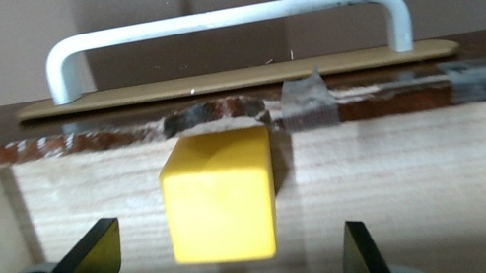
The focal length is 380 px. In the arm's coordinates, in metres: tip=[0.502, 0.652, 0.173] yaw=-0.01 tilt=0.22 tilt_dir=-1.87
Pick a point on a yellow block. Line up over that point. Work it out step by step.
Yellow block: at (220, 193)
Spot straight below the gripper: (239, 207)
Error right in the picture ≈ -0.008 m
Error up in the picture ≈ 0.008 m
Picture right, in the arm's axes = (cos(yaw), sin(yaw)) = (cos(-0.01), sin(-0.01)) = (1.000, -0.010)
Picture up, in the arm's axes = (-sin(yaw), cos(yaw)) = (0.010, 1.000)
Move = error right · picture right + error up · picture up = -0.008 · (1.000, -0.010) + 0.008 · (0.010, 1.000) = (-0.008, 0.008) m
Target = tip + move = (0.502, 0.652) + (-0.008, 0.008) = (0.494, 0.660) m
Distance to move = √((-0.008)² + 0.008²) = 0.011 m
Lined up before the move (within 0.02 m)? 0.011 < 0.02, so yes
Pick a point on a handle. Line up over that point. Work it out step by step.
Handle: at (228, 21)
Spot straight below the gripper: (239, 207)
Error right in the picture ≈ -0.003 m
Error up in the picture ≈ 0.086 m
Picture right, in the arm's axes = (cos(yaw), sin(yaw)) = (cos(-0.01), sin(-0.01)) = (1.000, -0.010)
Picture up, in the arm's axes = (-sin(yaw), cos(yaw)) = (0.010, 1.000)
Move = error right · picture right + error up · picture up = -0.003 · (1.000, -0.010) + 0.086 · (0.010, 1.000) = (-0.002, 0.086) m
Target = tip + move = (0.502, 0.652) + (-0.002, 0.086) = (0.500, 0.738) m
Distance to move = √((-0.002)² + 0.086²) = 0.086 m
Lined up before the move (within 0.02 m)? 0.086 ≥ 0.02, so no
